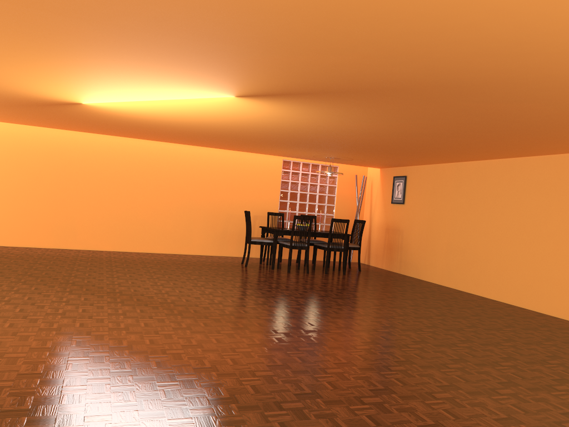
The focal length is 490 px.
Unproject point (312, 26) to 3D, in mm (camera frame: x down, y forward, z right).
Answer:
(-828, 2189, 125)

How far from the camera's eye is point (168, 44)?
8.60 ft

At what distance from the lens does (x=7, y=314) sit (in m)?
3.41

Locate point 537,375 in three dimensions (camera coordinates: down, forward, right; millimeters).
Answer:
(1003, 3051, 1567)

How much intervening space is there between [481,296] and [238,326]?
12.3 ft

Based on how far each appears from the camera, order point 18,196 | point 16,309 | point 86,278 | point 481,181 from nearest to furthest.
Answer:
point 16,309 → point 86,278 → point 481,181 → point 18,196

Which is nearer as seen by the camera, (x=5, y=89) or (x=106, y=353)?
(x=106, y=353)

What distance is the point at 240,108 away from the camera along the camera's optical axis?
423 centimetres

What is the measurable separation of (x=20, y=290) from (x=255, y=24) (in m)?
3.29

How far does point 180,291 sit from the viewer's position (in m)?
4.82

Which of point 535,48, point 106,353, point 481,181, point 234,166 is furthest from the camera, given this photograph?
point 234,166

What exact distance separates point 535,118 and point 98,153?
6031 millimetres

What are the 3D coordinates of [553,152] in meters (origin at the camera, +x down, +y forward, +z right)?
(-0.64, 5.14, 2.81)

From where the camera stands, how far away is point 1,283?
444 centimetres

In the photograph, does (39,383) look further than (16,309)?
No

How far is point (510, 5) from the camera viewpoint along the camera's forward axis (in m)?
1.81

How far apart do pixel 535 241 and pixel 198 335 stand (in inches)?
159

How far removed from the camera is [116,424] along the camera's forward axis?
6.36ft

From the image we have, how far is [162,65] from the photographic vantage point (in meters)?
3.05

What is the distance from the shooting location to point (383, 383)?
2.66 meters

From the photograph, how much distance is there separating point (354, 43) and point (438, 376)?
192 centimetres

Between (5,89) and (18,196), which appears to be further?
(18,196)

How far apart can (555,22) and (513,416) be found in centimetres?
177
